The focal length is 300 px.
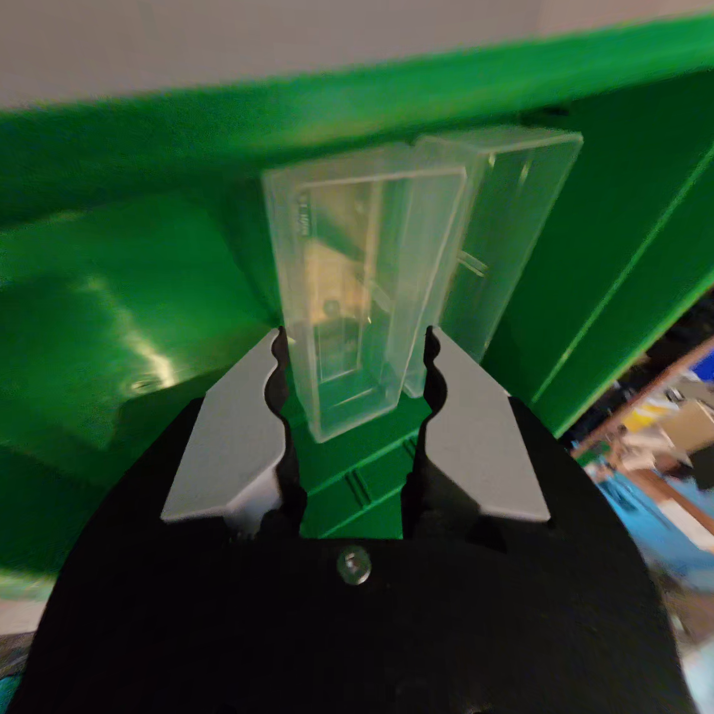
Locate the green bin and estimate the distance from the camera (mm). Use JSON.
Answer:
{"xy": [115, 163], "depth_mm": 37}

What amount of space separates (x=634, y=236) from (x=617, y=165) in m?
0.03

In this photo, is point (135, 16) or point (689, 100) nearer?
point (135, 16)

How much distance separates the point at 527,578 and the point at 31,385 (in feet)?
0.56

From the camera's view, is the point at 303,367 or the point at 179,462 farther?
the point at 303,367

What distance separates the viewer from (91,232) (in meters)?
0.10

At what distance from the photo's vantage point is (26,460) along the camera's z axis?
0.13 metres

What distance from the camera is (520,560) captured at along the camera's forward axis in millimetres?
53

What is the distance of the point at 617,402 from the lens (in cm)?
188.3

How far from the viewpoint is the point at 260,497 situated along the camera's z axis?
0.217 feet

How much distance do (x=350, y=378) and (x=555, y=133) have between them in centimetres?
15.2

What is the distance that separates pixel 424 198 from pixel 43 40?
4.55 inches

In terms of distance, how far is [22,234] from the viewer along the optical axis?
0.293 feet

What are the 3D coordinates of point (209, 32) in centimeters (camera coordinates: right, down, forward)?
(-4.1, -9.0, 8.3)

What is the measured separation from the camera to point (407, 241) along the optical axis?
0.14 metres

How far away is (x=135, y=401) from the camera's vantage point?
146mm

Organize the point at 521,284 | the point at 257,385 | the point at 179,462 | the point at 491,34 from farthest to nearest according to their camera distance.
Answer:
the point at 521,284 > the point at 491,34 > the point at 257,385 > the point at 179,462

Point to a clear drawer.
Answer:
[359,293]

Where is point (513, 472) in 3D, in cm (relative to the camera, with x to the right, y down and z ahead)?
(3.6, 2.7, 6.9)
